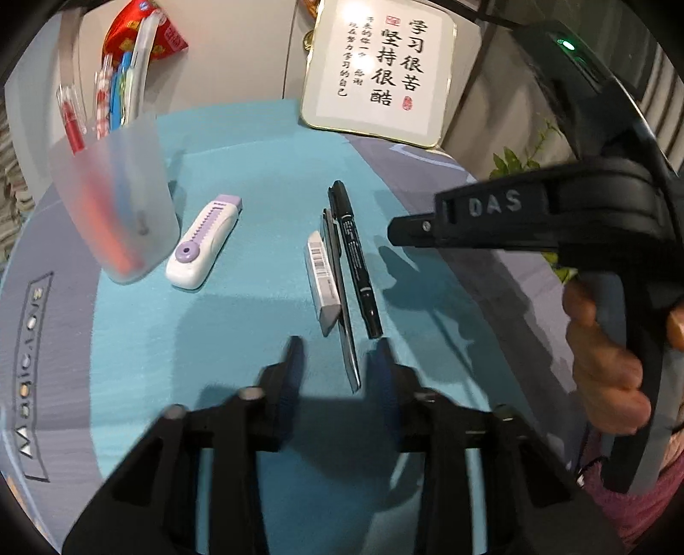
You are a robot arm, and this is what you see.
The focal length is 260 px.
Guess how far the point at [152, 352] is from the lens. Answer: 10.8 cm
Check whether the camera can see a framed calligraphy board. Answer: yes
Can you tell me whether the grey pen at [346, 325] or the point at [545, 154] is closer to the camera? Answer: the grey pen at [346, 325]
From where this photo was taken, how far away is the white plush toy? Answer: no white plush toy visible
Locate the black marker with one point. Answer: [355, 256]
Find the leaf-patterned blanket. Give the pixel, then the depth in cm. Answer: leaf-patterned blanket not found
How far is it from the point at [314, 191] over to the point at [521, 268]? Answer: 20.4 cm
